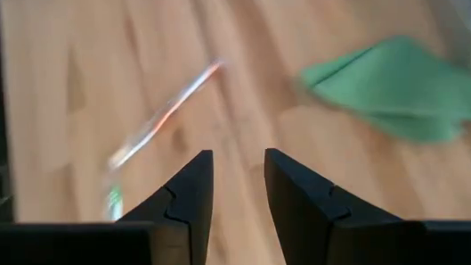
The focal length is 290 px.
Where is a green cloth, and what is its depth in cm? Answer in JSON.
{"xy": [397, 97], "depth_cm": 30.0}
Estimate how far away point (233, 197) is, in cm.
32.9
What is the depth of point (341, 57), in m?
0.334
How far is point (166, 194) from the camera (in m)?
0.069
